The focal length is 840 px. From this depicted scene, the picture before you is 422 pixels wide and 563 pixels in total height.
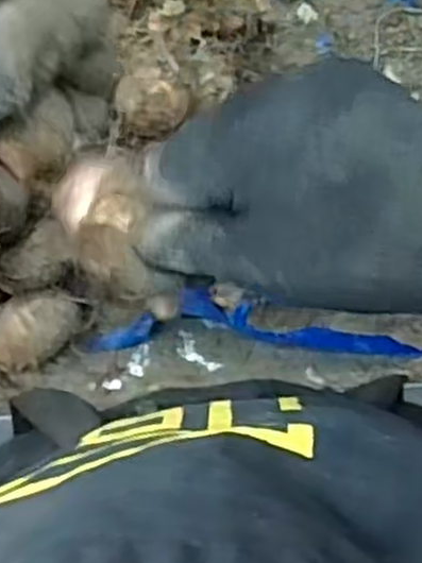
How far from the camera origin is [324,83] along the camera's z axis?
253mm

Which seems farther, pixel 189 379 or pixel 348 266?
pixel 189 379

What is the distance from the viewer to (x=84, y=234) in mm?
311

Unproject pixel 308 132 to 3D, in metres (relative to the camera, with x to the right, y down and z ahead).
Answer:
(0.028, -0.042, 0.238)

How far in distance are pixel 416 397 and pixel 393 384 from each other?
0.148ft

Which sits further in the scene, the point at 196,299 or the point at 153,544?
the point at 196,299

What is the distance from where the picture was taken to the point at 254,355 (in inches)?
18.04

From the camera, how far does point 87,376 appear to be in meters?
0.460

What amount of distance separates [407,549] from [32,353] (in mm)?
266

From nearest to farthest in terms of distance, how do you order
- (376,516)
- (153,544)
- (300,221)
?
(153,544) < (376,516) < (300,221)

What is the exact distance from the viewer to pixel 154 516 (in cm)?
18.0

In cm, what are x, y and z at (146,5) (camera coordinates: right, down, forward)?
(-3.0, -13.1, 41.7)

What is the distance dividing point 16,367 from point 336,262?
0.238 m

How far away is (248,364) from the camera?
45.7cm

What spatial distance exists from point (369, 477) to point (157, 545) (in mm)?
83

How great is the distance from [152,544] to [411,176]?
0.130 m

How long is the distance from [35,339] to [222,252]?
0.182 meters

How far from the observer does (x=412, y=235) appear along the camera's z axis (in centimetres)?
24.0

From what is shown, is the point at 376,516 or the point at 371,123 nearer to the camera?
the point at 376,516

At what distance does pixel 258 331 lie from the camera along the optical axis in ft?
1.433

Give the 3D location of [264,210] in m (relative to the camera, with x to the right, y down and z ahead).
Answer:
(0.016, -0.021, 0.251)

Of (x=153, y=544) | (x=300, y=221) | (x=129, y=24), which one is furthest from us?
(x=129, y=24)

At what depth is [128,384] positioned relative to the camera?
460 mm
